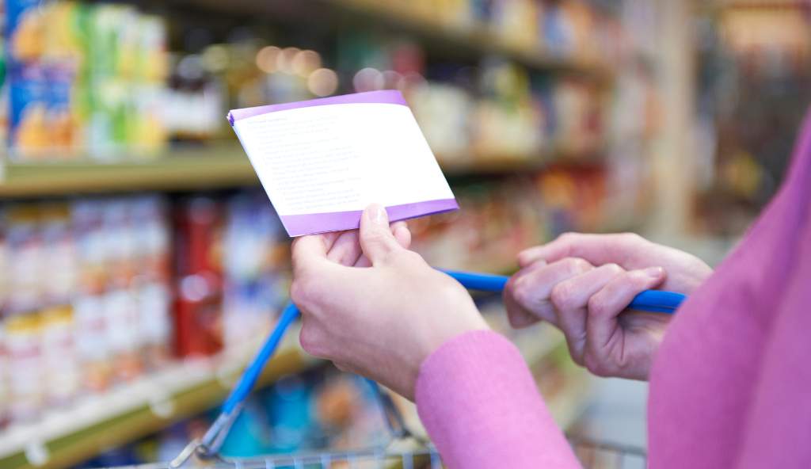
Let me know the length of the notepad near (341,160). around 12.0 centimeters
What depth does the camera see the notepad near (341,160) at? around 73.8 centimeters
